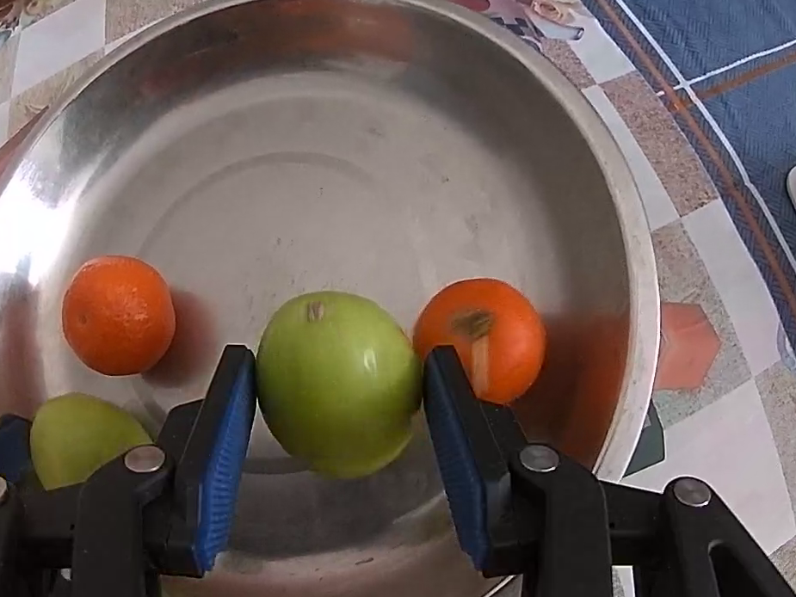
Placing cropped thumbnails of the orange at (119, 307) and the green fruit at (338, 377) side by side in their original left-to-right order, which would be at the left end, the green fruit at (338, 377) or the orange at (119, 307)? The orange
Would a person facing the camera see the green fruit at (338, 377) to the left of the orange at (119, 307)? Yes
